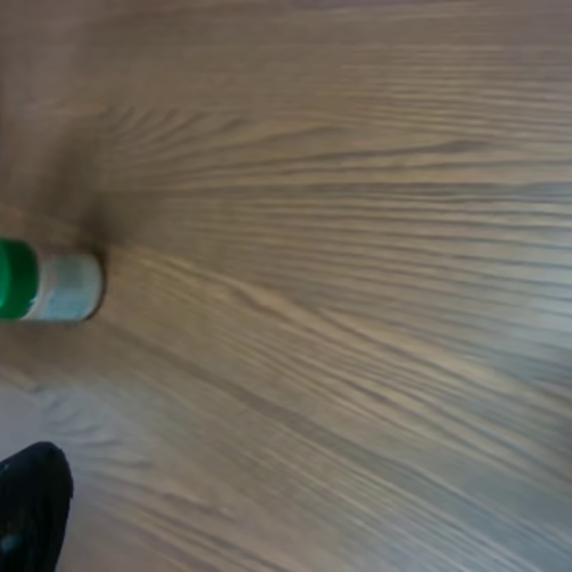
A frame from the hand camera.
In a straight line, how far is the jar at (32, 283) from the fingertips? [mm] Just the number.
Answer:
391
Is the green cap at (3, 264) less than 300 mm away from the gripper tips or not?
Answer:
no
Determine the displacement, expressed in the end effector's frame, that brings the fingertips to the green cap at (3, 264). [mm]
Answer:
260 to the left / 80 down / 293 forward
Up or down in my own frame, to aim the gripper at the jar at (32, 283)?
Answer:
down
